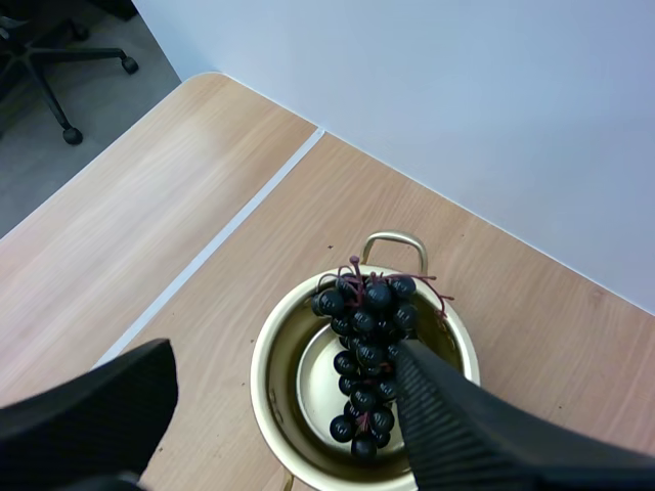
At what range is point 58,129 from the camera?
1533mm

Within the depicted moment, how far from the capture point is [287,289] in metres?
0.399

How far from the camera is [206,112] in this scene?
1.697 ft

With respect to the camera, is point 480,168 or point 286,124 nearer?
point 480,168

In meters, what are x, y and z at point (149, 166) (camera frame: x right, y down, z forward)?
(-0.223, -0.103, 0.489)

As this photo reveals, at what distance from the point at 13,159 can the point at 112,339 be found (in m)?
1.534

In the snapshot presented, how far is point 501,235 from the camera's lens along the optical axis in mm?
397

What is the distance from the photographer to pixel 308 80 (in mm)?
421

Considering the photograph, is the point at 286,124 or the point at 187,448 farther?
the point at 286,124

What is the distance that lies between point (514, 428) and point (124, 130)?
1.703 m

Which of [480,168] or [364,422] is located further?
[480,168]

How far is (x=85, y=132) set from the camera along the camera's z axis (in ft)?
4.945

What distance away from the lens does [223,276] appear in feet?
1.356

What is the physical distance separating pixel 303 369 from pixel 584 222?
0.868ft

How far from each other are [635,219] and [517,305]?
12.1cm

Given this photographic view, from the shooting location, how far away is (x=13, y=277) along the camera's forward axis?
44.3 cm

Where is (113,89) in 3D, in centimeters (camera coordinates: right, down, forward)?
(-87.9, -64.9, 159.2)
